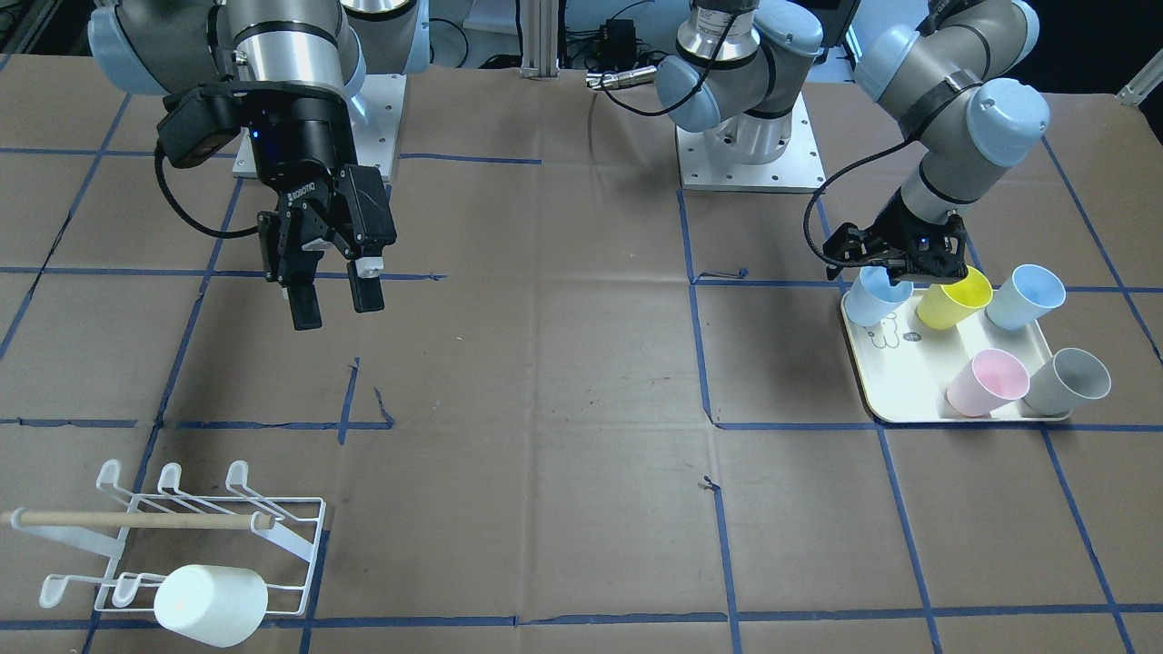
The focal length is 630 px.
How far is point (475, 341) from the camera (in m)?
0.91
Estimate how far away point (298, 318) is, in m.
0.52
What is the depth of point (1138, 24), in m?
1.82
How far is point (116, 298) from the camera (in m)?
0.92
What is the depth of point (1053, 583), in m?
0.78
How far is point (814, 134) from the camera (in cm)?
115.3
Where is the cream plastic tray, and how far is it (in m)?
(906, 367), 0.921 m
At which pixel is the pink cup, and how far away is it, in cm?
(992, 380), 88.0 cm
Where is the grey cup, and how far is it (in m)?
(1069, 378), 0.884 m
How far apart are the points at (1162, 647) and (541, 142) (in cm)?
110.0
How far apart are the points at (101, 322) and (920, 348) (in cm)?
119.0
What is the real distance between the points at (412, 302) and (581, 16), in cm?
181.7
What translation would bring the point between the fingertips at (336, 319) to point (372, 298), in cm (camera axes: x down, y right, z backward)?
-1.5, 4.1, 3.5
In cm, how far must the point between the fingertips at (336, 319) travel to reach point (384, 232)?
8.9
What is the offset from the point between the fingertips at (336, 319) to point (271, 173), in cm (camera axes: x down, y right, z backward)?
-10.9, -3.9, 2.6
